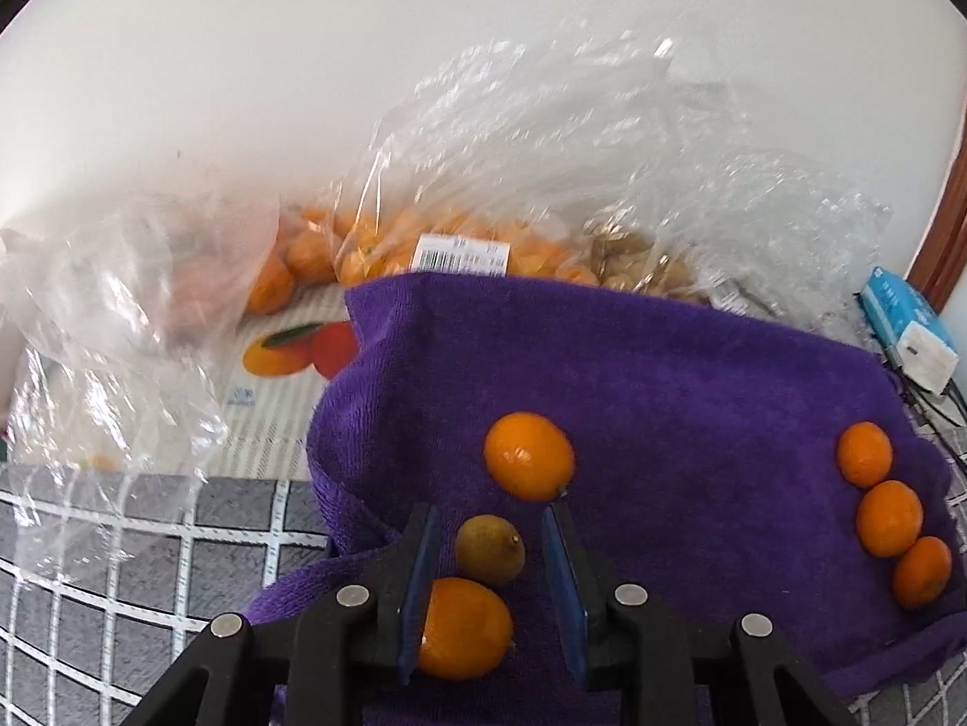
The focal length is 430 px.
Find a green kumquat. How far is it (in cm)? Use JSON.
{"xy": [489, 550], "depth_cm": 13.6}
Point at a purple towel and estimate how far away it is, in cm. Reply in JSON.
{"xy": [671, 411], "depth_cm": 20.6}
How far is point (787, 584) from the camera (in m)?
0.145
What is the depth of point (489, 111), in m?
0.222
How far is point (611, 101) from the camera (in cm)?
22.2
